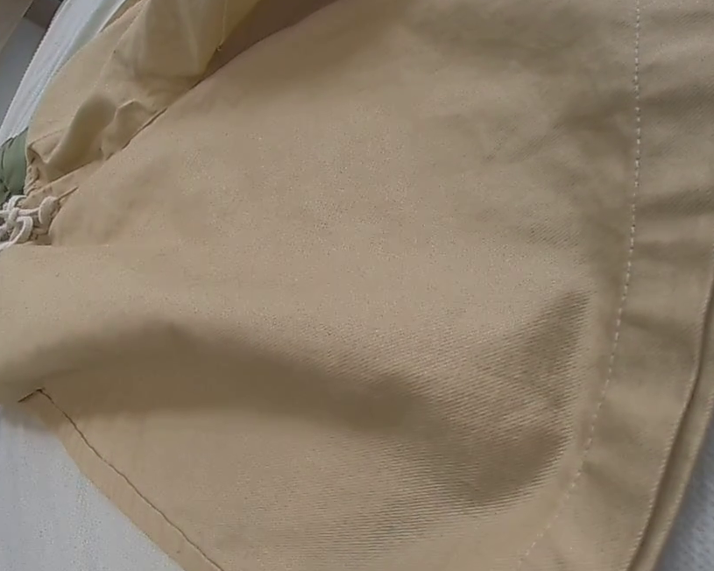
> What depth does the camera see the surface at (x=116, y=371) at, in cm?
I'd say 18.5 cm.
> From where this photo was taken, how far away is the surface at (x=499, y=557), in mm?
Roughly 77 mm from the viewpoint.
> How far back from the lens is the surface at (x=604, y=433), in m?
Estimated at 0.076 m.
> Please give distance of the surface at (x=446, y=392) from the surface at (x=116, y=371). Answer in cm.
approx 15.3 cm
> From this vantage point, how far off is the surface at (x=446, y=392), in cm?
Looks like 9.8 cm.
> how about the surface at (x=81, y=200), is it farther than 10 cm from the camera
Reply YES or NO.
YES.
